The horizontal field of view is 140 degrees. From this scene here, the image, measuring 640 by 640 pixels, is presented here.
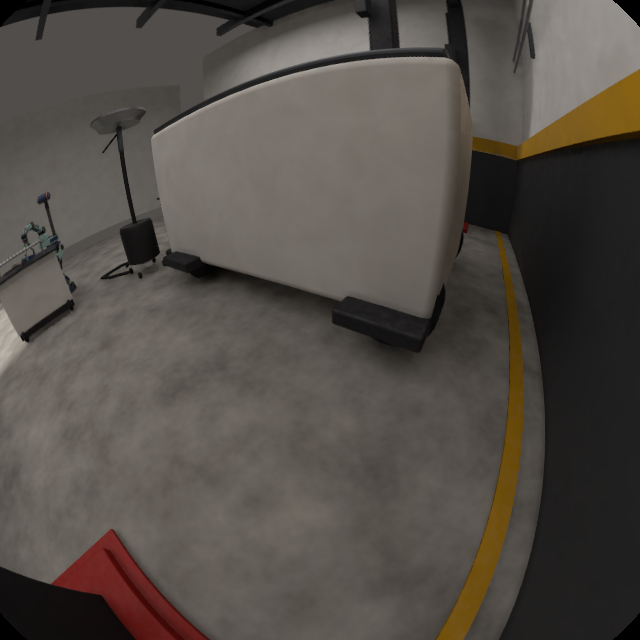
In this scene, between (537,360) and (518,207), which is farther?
(518,207)

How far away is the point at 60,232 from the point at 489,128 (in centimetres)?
1199.4

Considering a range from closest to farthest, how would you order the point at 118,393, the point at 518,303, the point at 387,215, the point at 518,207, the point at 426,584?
the point at 426,584, the point at 387,215, the point at 118,393, the point at 518,303, the point at 518,207

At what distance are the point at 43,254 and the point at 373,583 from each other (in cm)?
361.4

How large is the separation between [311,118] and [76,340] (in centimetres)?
255.1

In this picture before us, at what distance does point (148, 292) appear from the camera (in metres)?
2.283

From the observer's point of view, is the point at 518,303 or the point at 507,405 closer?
the point at 507,405

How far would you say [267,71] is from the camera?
4347 millimetres

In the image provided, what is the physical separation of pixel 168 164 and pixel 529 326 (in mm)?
3336

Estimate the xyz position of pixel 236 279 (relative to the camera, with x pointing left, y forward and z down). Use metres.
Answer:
(0.792, 2.376, -0.384)

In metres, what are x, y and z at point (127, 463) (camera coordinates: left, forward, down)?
(0.921, 0.879, 0.687)

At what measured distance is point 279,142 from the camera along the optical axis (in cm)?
116.2

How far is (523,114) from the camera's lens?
2493 mm

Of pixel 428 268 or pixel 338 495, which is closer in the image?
pixel 338 495

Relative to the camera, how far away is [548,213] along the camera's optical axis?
63.00 inches

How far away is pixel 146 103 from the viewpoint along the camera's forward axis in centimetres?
592.5

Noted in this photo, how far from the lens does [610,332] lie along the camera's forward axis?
0.585m

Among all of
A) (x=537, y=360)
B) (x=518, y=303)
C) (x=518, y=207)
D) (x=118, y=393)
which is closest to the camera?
(x=118, y=393)

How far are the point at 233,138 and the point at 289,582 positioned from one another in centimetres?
217.9

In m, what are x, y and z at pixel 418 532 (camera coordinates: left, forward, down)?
(-0.360, 0.686, 0.777)

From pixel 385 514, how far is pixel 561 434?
2.899ft

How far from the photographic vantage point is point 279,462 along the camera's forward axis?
3.185 feet

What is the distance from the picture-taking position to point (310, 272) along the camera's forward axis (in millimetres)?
1527
